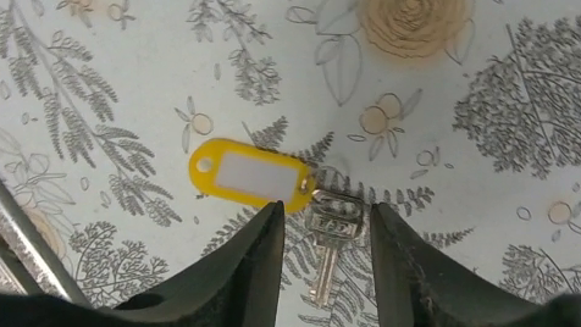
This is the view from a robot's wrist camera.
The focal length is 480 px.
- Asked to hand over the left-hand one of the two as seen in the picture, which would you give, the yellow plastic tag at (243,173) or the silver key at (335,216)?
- The yellow plastic tag.
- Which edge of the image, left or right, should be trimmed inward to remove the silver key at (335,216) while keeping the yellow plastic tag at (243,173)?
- Right.
